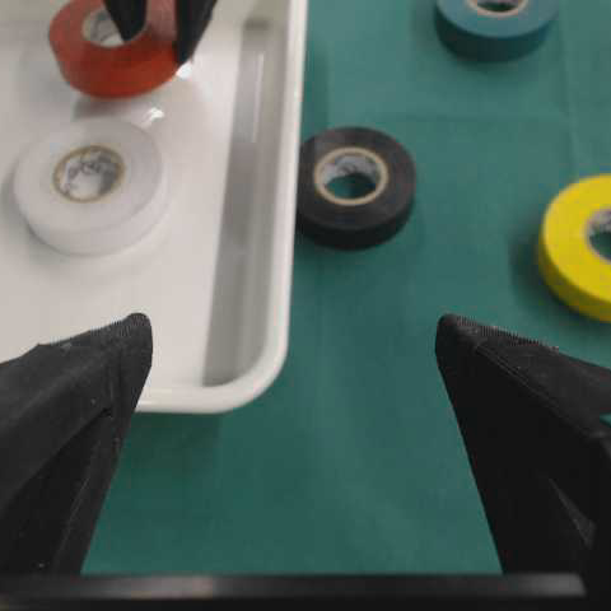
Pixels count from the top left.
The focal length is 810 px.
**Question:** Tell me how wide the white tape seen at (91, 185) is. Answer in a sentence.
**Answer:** I'd put it at 0.075 meters.

